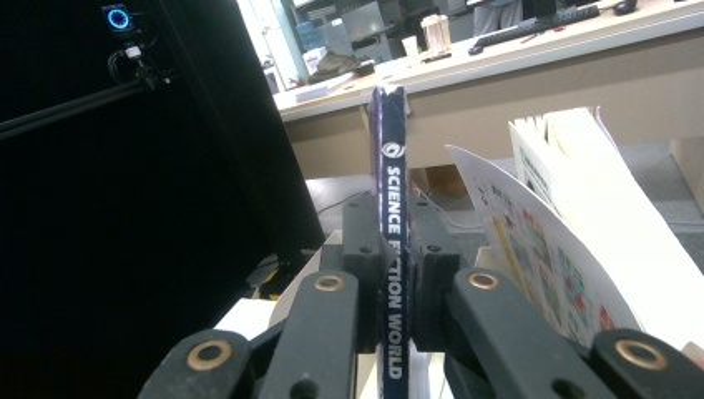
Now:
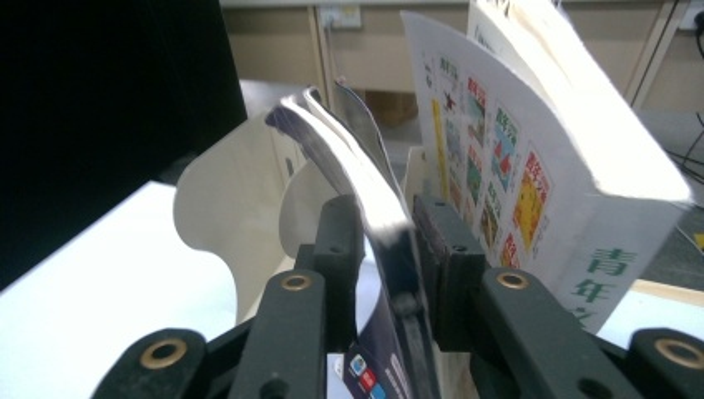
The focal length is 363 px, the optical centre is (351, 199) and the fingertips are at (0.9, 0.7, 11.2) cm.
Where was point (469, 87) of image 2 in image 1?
[525, 217]
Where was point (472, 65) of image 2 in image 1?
[523, 200]
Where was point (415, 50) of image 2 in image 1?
[466, 174]
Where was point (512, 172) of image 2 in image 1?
[588, 313]
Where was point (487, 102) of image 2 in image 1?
[546, 236]
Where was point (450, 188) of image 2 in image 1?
[530, 295]
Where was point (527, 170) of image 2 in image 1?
[602, 321]
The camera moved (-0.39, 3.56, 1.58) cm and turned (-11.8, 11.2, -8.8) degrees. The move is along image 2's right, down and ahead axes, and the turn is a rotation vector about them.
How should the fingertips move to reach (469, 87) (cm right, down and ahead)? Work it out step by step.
In image 1: (525, 217)
Lens distortion: small
Without the rotation = (525, 217) rotated by (11.8, -11.2, 8.8) degrees = (446, 163)
Parallax in y = 163 - 87 = 76 px
Pixels from centre = 163 - 199 = -36 px
Depth = (focal length * move down - pixels from centre * move ahead) / parallax = (363 * 3.56 - (-36) * 1.58) / 76 = (1292.28 - (-56.88)) / 76 = 1349.16 / 76 = 17.8 cm
Right of the camera = (x - centre x) * depth / focal length = (469 - 351) * 17.8 / 363 = 5.8 cm
Down from the camera = (y - centre y) * depth / focal length = (87 - 199) * 17.8 / 363 = -5.5 cm
Offset = (right, down, depth) - fingertips = (5.8, -5.5, 17.8) - (0.9, 0.7, 11.2) = (4.9, -6.2, 6.6) cm
Between the fingers? no
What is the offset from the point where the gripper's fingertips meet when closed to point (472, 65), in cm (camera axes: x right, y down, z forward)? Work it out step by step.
In image 1: (523, 200)
Lens distortion: small
Without the rotation = (523, 200) rotated by (11.8, -11.2, 8.8) degrees = (448, 147)
Parallax in y = 147 - 65 = 82 px
Pixels from centre = 147 - 199 = -52 px
Depth = (focal length * move down - pixels from centre * move ahead) / parallax = (363 * 3.56 - (-52) * 1.58) / 82 = (1292.28 - (-82.16)) / 82 = 1374.44 / 82 = 16.8 cm
Right of the camera = (x - centre x) * depth / focal length = (472 - 351) * 16.8 / 363 = 5.6 cm
Down from the camera = (y - centre y) * depth / focal length = (65 - 199) * 16.8 / 363 = -6.2 cm
Offset = (right, down, depth) - fingertips = (5.6, -6.2, 16.8) - (0.9, 0.7, 11.2) = (4.7, -6.9, 5.6) cm
Between the fingers? no
